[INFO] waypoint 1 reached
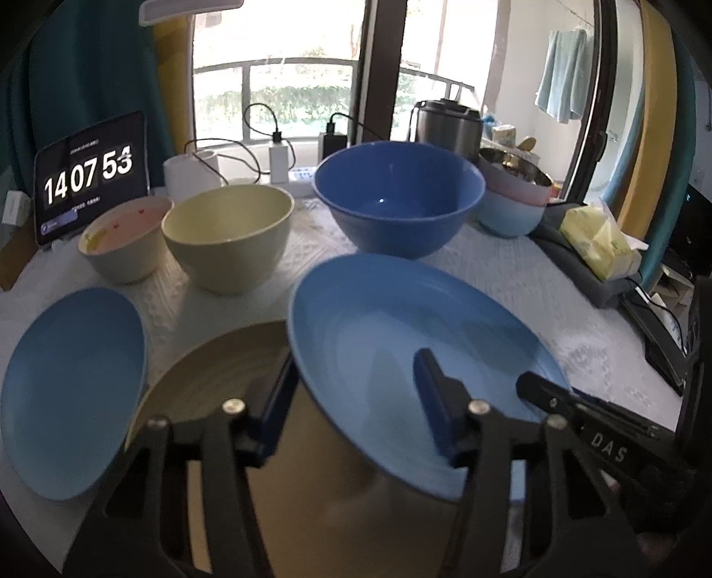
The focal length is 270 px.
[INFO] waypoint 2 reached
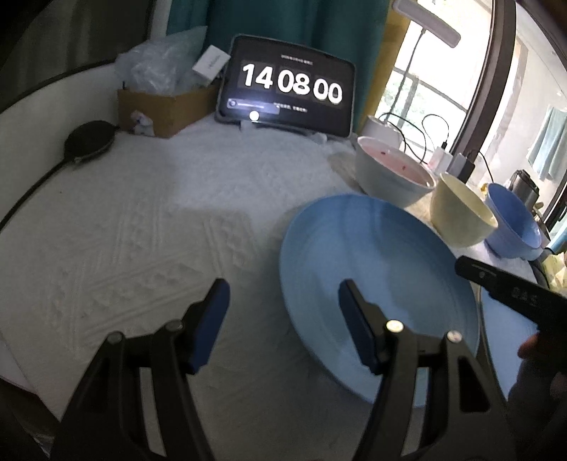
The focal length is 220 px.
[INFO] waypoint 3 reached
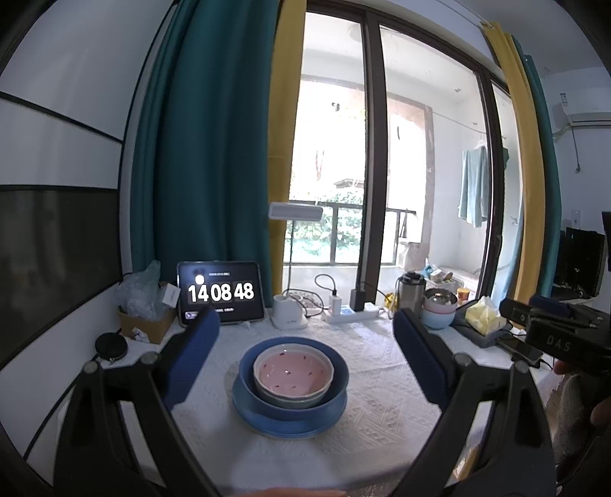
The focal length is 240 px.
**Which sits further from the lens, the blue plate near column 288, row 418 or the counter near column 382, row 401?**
the counter

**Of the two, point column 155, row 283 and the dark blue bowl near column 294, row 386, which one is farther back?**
point column 155, row 283

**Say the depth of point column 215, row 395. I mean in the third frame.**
13.5 inches

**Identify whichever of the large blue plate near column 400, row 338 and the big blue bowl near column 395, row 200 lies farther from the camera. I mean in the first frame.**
the big blue bowl

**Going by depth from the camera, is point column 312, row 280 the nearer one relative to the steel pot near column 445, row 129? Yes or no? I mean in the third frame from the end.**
yes

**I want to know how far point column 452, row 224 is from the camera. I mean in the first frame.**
8.0 inches

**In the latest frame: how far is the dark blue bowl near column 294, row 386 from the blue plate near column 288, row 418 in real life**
3.3 inches

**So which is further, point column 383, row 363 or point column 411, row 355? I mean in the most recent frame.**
point column 383, row 363

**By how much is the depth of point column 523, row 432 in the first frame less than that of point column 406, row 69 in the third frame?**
74.1 inches

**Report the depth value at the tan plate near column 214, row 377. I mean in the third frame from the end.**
5.7 inches

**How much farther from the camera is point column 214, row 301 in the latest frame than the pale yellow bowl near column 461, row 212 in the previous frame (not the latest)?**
16.0 inches

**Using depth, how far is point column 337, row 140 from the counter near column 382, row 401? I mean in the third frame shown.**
90.0 inches

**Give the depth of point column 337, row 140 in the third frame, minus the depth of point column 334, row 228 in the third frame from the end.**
73.0 inches

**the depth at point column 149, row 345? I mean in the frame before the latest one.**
2.5 inches

